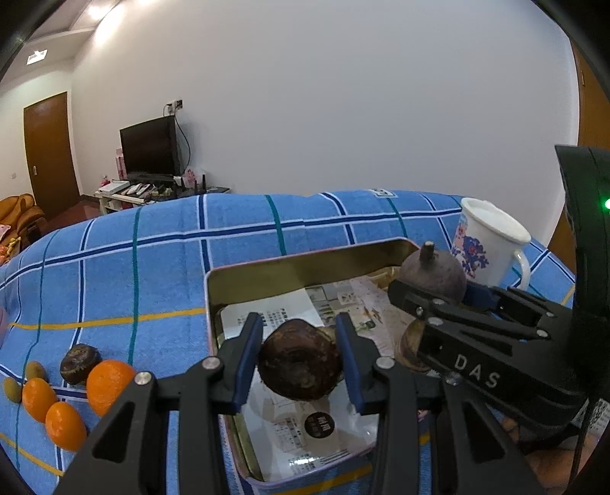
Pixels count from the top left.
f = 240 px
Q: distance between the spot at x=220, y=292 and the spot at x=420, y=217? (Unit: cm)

26.3cm

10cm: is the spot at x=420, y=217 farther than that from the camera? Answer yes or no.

yes

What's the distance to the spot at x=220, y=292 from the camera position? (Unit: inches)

7.2in

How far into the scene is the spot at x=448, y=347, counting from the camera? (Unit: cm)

7.2cm

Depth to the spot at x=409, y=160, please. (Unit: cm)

94.0cm

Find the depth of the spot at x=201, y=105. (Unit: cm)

116.3cm

